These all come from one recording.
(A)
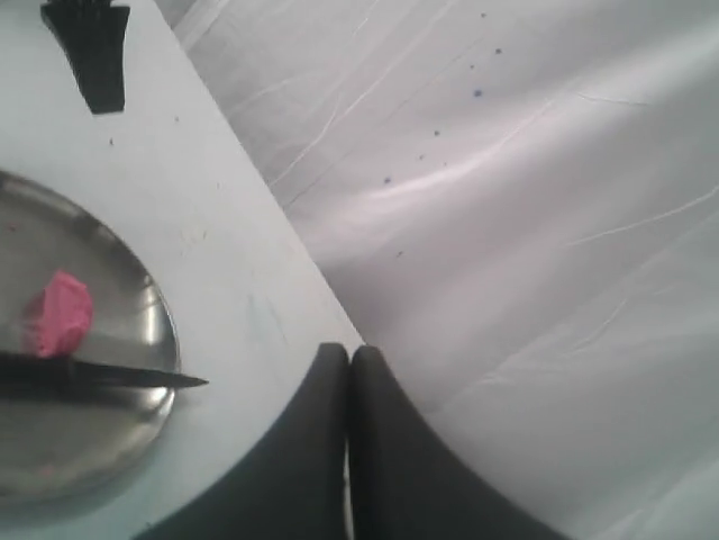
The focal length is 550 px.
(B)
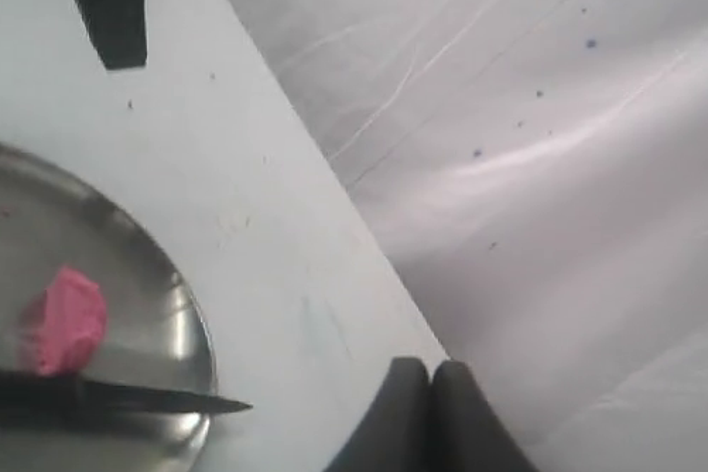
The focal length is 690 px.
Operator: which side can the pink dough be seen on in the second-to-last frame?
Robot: Left.
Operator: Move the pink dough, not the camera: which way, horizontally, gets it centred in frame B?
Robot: Right.
